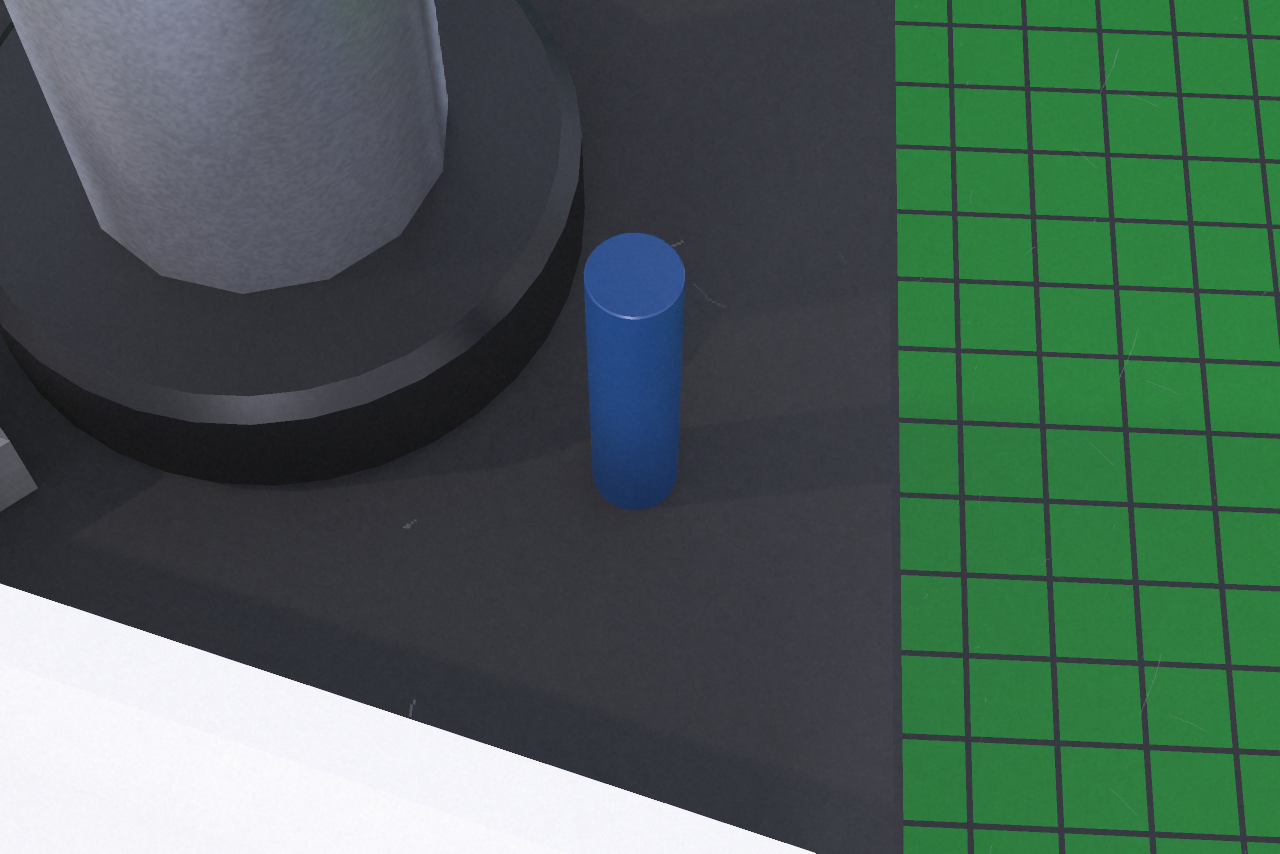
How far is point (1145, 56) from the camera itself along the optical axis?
1.262 meters

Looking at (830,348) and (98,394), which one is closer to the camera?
(98,394)

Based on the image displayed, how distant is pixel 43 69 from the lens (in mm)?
359

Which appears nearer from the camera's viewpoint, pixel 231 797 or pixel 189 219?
pixel 231 797

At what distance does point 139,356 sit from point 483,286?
0.219 ft

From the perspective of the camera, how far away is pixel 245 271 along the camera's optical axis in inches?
15.57

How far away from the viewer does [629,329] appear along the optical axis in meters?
0.354

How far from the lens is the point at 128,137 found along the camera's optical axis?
1.183 ft

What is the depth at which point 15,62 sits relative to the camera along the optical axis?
0.427m

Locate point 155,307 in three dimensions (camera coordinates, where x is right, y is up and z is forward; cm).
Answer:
(-9.3, 2.3, 40.1)

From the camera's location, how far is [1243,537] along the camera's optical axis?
3.666 ft

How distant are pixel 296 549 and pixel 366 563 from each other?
0.015 m

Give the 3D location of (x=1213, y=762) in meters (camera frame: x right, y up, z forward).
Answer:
(0.293, -0.171, 1.061)

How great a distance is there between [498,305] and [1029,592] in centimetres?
74.6

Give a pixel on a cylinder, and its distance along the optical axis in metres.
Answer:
(634, 366), 0.366 metres

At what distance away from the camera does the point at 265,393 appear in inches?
15.45

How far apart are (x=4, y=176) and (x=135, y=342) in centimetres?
4.9

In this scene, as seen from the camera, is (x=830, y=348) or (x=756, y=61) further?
(x=756, y=61)
